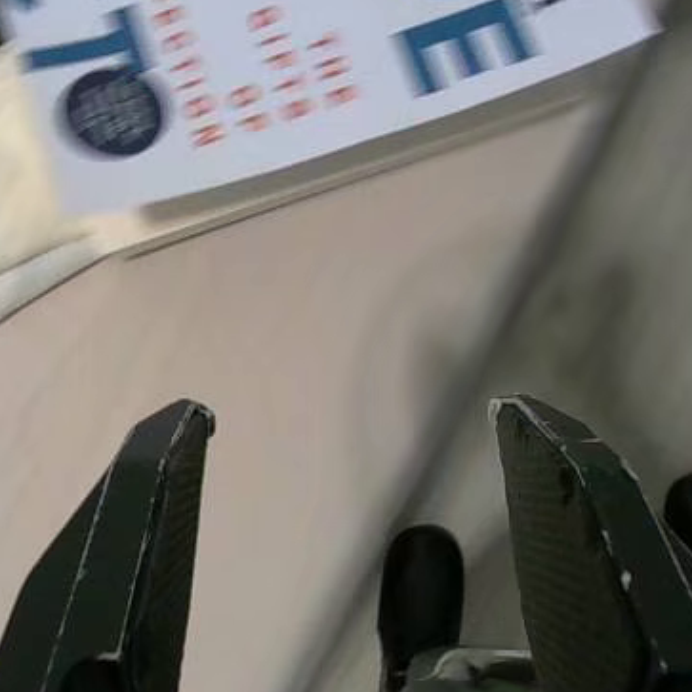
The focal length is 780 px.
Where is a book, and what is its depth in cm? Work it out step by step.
Pixel: (311, 29)
Edges: (18, 50), (624, 50)
Size in pixels = 624 - 18 = 606 px
Physical size ~ 20.6 cm
Distance = focal length * physical size / size in pixels = 780 * 20.6 / 606 = 26.5 cm
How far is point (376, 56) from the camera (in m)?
0.260
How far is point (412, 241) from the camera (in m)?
0.312
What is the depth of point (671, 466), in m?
0.691
